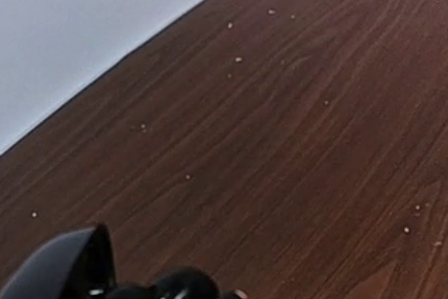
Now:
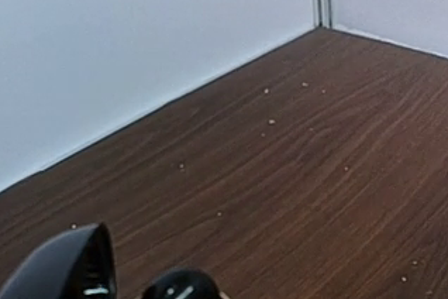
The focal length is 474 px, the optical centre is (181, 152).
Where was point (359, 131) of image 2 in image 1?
[338, 57]
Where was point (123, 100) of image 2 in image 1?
[75, 63]
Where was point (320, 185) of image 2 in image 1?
[299, 126]
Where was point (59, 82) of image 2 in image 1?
[1, 57]
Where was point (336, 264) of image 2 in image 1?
[325, 221]
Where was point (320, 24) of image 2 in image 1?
out of view
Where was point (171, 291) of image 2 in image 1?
on the gripper
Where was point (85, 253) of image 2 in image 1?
on the gripper
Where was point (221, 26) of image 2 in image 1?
out of view
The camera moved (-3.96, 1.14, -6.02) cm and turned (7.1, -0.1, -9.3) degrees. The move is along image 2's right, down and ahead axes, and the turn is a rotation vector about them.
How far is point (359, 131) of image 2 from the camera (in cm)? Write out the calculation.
Same point in image 1: (338, 57)
Lens distortion: too large to triangulate
Depth ≈ 54.7 cm
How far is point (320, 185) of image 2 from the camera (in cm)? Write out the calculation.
Same point in image 1: (299, 126)
Lens distortion: too large to triangulate
Depth ≈ 48.0 cm
